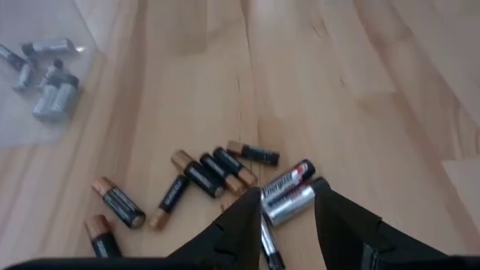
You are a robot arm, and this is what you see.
**Pretend the robot grabs the silvery battery at pixel (62, 107) and brings it to the small silver battery at pixel (280, 209). Does the gripper carry it left or right in the frame?**
Right.

**Does the small silver battery at pixel (280, 209) need to move down or up in the image so that it reaches the silvery battery at pixel (62, 107)?**
Up.

